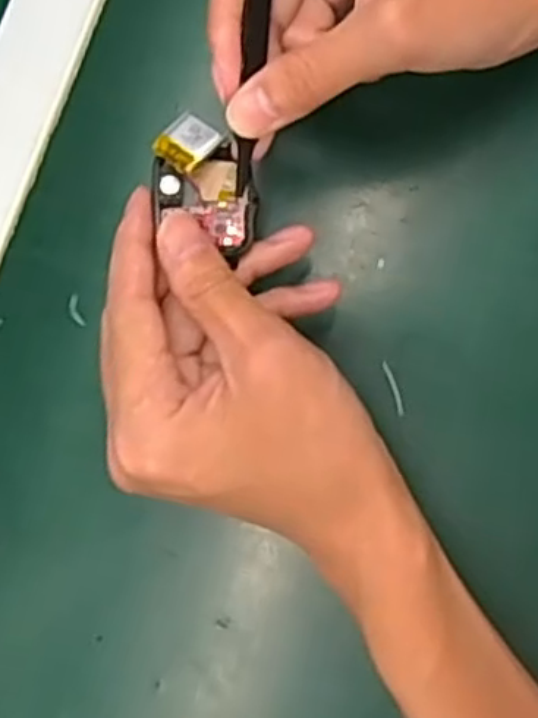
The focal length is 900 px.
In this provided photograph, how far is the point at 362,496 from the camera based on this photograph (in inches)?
12.21

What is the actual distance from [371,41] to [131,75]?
15.0 cm

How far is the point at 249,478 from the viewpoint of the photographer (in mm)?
302

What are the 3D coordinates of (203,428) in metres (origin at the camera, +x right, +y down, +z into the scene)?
(-0.020, 0.020, 0.298)

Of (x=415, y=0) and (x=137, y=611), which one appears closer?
(x=415, y=0)

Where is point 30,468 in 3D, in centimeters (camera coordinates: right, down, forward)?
(-9.7, 4.1, 39.2)

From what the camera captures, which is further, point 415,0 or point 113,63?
point 113,63

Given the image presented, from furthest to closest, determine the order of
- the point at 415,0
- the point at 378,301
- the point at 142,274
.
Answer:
the point at 378,301 → the point at 142,274 → the point at 415,0

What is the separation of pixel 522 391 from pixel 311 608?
12.2 cm

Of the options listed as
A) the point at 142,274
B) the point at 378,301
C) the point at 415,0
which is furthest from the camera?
the point at 378,301

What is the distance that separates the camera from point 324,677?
1.252 ft

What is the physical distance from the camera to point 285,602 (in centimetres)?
38.5

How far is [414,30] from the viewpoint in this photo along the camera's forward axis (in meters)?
0.28

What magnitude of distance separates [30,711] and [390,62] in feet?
0.94

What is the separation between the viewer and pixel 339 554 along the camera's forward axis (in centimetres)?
31.8

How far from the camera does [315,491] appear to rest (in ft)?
1.00

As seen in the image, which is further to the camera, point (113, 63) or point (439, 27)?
point (113, 63)

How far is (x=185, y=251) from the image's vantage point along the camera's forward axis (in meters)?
0.32

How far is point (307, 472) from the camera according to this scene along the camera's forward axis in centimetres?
30.2

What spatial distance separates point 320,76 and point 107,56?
143mm

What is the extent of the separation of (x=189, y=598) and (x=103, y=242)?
0.15m

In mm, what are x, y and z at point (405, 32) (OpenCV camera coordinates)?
(45, -108, 282)

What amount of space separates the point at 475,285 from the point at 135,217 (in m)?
0.15
